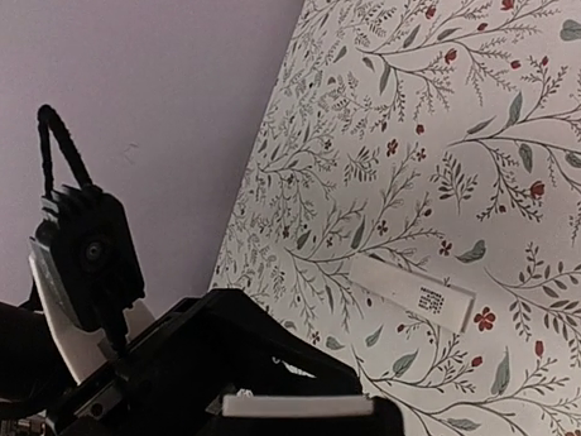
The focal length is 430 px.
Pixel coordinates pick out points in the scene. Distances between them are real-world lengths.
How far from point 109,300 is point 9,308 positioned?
99 millimetres

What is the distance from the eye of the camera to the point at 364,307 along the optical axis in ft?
1.268

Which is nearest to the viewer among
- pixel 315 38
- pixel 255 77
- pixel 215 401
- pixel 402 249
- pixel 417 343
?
pixel 215 401

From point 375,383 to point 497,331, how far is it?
0.417 ft

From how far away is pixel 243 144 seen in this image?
800mm

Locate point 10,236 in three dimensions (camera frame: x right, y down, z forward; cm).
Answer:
(-49.8, 3.9, 65.8)

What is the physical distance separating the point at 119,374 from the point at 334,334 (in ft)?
0.910

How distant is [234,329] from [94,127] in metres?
0.622

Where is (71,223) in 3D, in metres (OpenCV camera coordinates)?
(-0.079, 0.003, 0.142)

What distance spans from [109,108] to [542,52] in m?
0.664

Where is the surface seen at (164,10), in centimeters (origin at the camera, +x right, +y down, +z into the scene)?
(-22.9, -36.9, 69.2)

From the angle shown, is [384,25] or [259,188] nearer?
[384,25]

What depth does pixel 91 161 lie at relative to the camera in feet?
2.288

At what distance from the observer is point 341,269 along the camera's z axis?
1.422 feet

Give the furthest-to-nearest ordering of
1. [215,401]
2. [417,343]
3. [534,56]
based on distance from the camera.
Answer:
[417,343] > [534,56] > [215,401]

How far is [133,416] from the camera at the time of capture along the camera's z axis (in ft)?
0.552

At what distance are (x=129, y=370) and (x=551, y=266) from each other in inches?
9.42

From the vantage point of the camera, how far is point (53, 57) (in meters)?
0.632

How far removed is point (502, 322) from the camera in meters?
0.253

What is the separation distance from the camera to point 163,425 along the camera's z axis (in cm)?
17.6

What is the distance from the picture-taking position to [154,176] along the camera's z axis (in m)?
0.748

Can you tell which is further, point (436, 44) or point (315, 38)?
point (315, 38)
